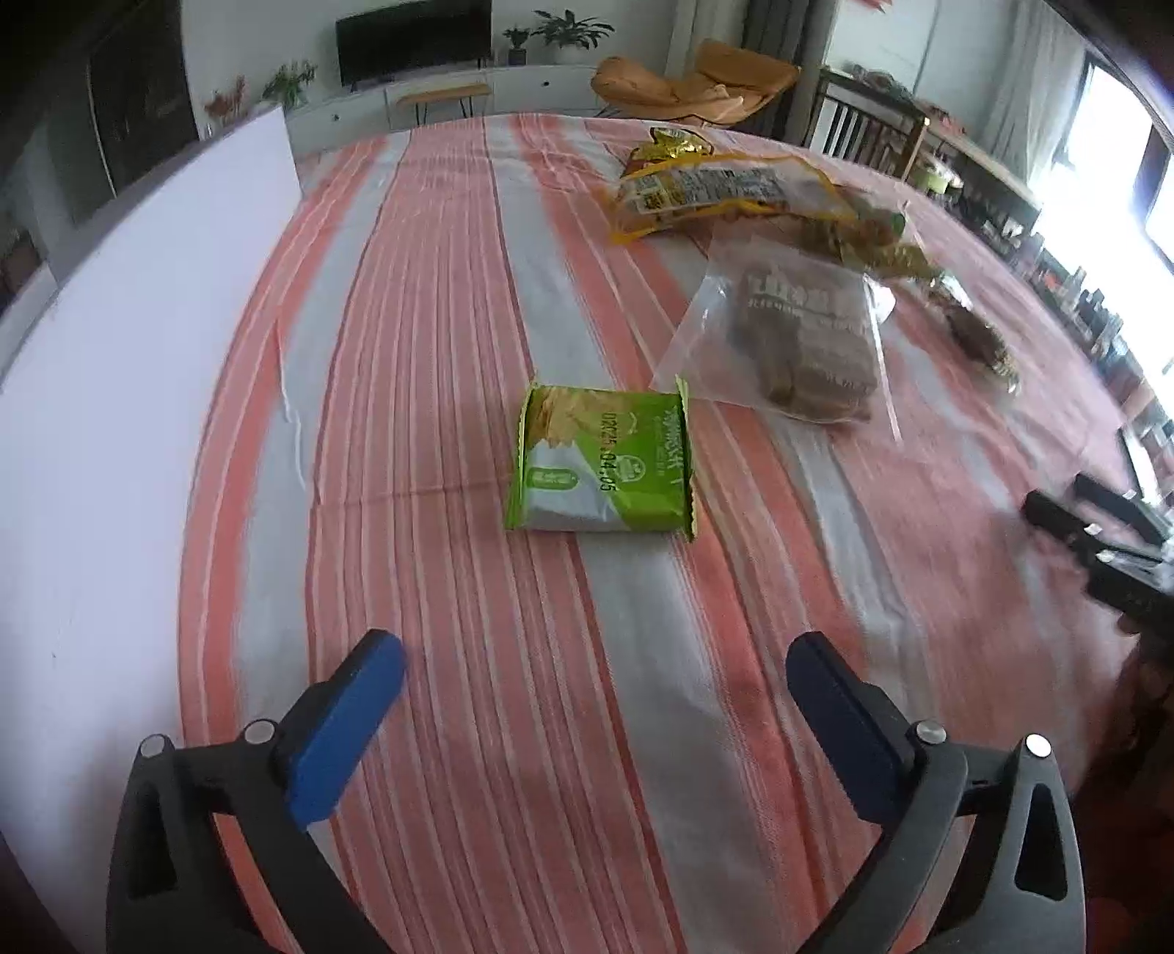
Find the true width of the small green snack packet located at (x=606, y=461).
52mm
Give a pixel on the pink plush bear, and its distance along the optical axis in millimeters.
not in this picture
